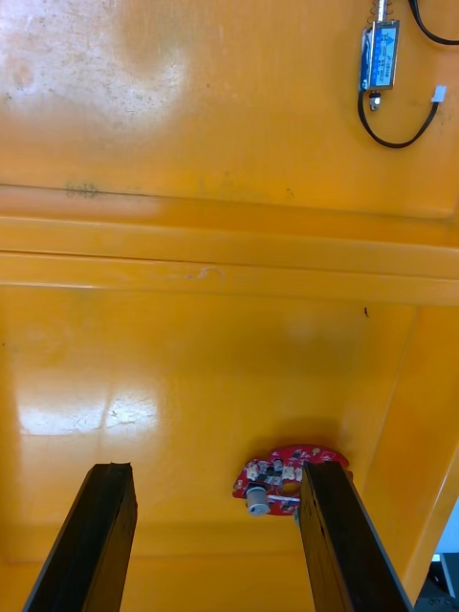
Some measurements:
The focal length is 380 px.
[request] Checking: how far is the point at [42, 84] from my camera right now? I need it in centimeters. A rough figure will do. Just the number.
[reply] 19
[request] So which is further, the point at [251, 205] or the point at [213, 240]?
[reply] point at [251, 205]
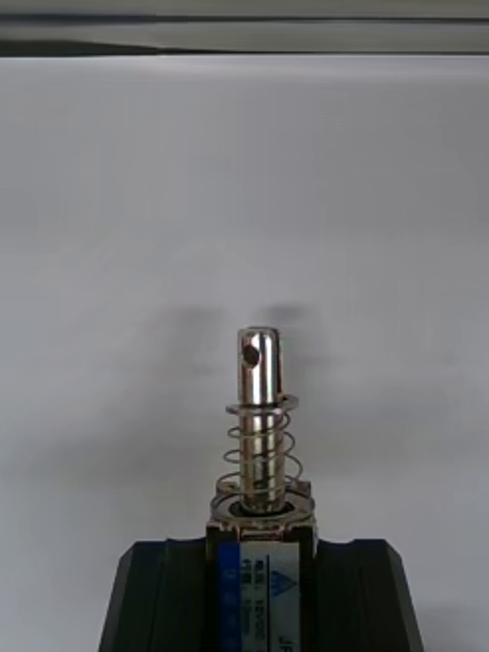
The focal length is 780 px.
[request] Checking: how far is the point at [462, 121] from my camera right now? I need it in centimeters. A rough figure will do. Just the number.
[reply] 10
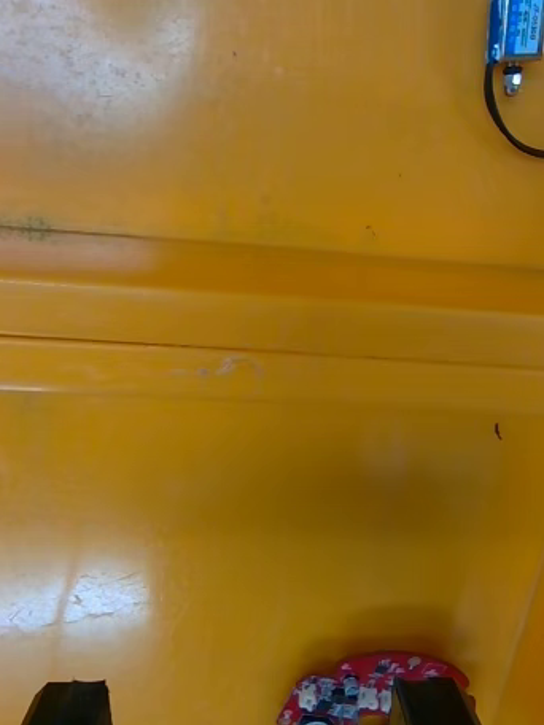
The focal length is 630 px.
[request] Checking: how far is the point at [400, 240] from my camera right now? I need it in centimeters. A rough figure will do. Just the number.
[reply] 23
